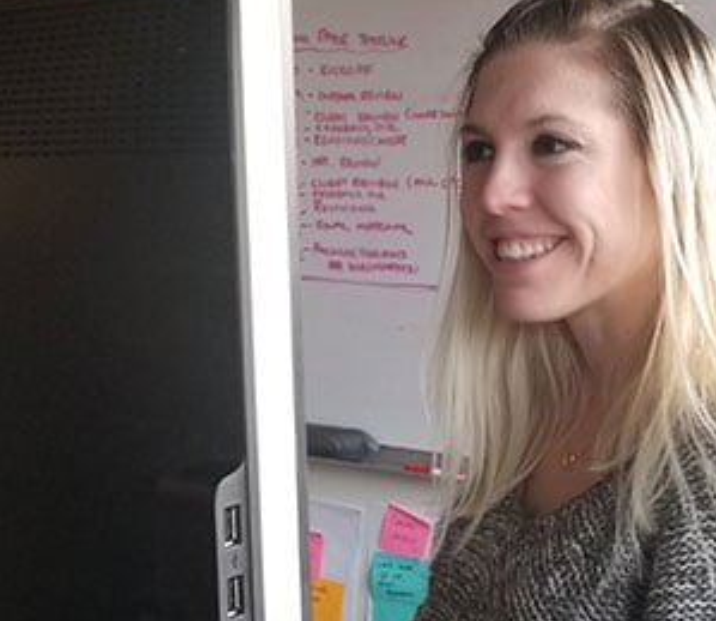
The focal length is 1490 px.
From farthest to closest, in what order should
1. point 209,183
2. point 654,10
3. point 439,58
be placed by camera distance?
point 439,58
point 654,10
point 209,183

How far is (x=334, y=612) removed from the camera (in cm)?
234

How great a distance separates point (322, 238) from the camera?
234cm

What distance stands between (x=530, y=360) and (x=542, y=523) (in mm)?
308

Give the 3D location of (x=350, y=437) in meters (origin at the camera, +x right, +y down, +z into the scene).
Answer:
(-0.01, 0.20, 2.31)

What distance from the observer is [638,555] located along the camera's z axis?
1.18 meters

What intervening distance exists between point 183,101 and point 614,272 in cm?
82

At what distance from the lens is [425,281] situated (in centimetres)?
226

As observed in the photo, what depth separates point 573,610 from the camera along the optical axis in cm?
121

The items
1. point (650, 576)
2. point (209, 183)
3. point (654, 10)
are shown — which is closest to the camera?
point (209, 183)

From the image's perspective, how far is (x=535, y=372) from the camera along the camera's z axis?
157 cm

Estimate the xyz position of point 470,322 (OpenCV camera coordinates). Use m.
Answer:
(0.12, 0.01, 1.60)

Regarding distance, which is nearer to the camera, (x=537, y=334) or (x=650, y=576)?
(x=650, y=576)

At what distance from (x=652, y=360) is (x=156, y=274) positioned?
2.39 ft

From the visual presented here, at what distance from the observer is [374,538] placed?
2.32m

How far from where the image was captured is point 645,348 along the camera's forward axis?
140 centimetres

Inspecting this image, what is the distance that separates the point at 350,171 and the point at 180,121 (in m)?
1.68

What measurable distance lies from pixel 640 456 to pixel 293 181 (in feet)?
2.16

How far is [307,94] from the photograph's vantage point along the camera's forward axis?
234 cm

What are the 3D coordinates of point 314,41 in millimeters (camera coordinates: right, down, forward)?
(-67, -415, 2327)

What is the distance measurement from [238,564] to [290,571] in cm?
2

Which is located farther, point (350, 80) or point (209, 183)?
point (350, 80)

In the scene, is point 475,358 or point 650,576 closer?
point 650,576
